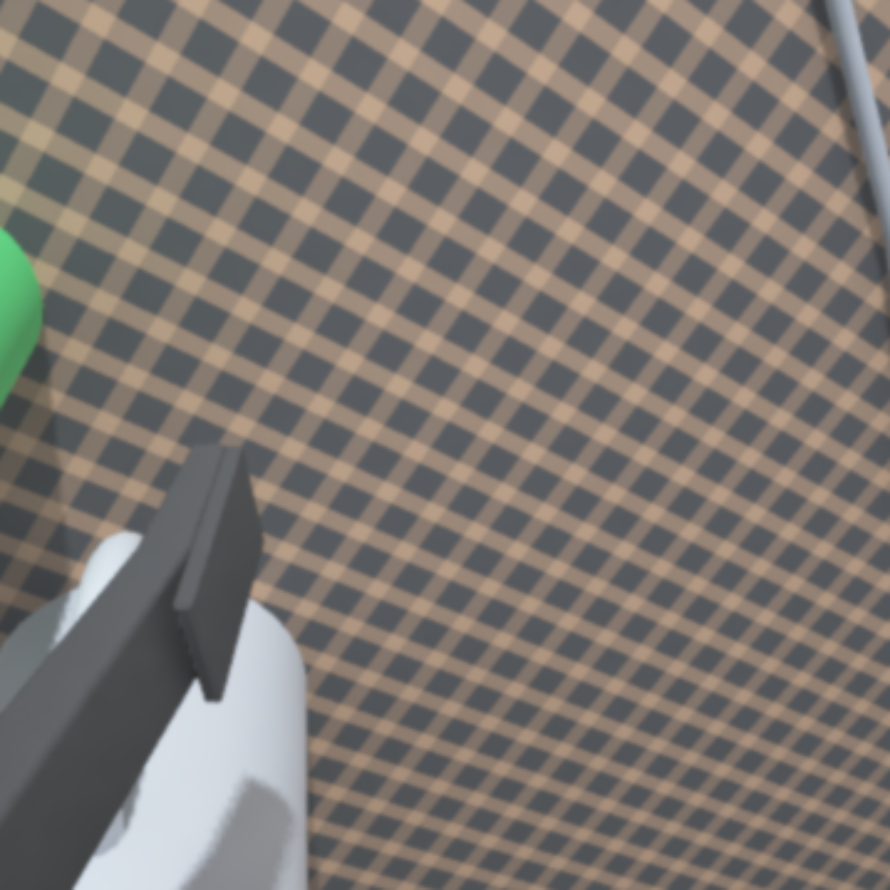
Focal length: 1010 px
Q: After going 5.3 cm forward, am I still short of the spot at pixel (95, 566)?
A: nope
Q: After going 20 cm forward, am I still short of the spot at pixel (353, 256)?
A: nope
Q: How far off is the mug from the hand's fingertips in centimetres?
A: 10.3 cm from the fingertips.
